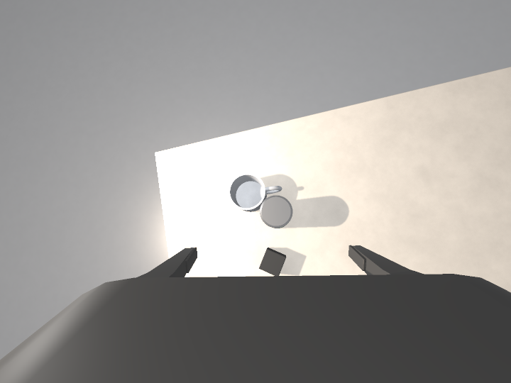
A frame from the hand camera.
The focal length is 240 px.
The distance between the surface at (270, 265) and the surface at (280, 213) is 13.5 cm.
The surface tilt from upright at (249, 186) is 90 deg.
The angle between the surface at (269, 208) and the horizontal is 0 deg.
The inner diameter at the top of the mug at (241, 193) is 7.6 cm.
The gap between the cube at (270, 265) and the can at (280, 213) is 4.9 cm.
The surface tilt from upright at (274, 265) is 90 deg.
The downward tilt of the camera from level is 79 deg.
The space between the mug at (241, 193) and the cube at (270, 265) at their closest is 9.3 cm.
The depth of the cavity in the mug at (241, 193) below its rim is 6.6 cm.
